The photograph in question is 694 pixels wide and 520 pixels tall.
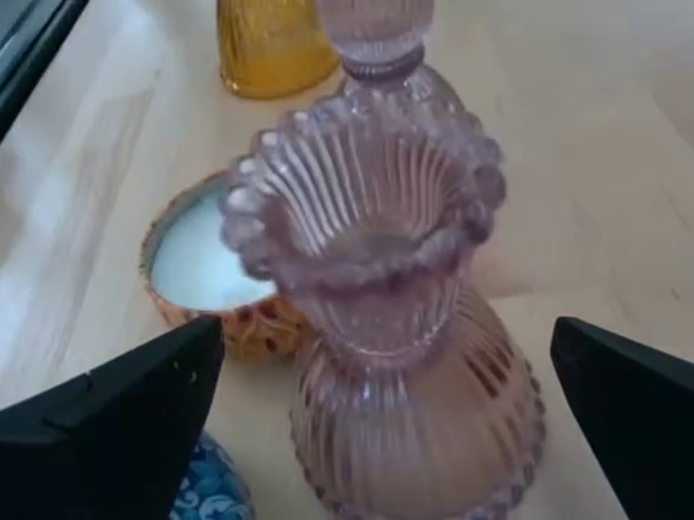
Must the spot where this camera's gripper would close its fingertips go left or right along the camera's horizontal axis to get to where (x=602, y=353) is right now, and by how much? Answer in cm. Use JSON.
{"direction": "right", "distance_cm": 3.7}

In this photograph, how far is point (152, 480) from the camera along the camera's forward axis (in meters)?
0.078

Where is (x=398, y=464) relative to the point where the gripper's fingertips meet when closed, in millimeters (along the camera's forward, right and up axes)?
(1, 1, -29)

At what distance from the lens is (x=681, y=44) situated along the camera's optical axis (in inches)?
8.08

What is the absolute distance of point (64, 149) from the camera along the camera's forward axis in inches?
9.86

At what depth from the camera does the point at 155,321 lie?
0.553 feet

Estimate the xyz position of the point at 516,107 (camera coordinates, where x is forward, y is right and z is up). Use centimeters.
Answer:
(20.1, 7.3, 6.5)

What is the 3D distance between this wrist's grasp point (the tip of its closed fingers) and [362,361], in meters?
0.009

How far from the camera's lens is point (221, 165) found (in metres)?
0.215

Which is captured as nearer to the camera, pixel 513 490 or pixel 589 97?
pixel 513 490

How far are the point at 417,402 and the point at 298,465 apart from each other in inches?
1.66

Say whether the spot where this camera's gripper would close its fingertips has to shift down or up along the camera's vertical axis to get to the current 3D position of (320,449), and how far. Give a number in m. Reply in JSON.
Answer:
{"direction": "down", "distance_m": 0.030}

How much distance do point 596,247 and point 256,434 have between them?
0.399 ft

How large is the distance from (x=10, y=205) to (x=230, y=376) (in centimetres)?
16.2

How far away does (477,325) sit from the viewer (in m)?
0.123

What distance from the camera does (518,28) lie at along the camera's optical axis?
0.237m

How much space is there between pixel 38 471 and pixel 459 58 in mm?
235

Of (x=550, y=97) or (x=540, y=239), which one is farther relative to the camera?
(x=550, y=97)

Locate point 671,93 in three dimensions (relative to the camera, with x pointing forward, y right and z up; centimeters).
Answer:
(18.9, 13.2, 6.8)

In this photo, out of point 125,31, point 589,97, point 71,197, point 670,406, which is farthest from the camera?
point 125,31

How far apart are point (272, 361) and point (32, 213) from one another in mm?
154

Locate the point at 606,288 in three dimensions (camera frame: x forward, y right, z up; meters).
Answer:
(0.143, 0.079, -0.009)

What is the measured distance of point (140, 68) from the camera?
28.9 centimetres

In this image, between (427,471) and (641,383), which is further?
(427,471)

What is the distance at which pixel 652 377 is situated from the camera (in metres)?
0.077

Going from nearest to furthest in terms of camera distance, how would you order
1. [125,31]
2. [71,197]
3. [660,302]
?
[660,302] < [71,197] < [125,31]

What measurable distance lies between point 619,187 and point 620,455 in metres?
0.112
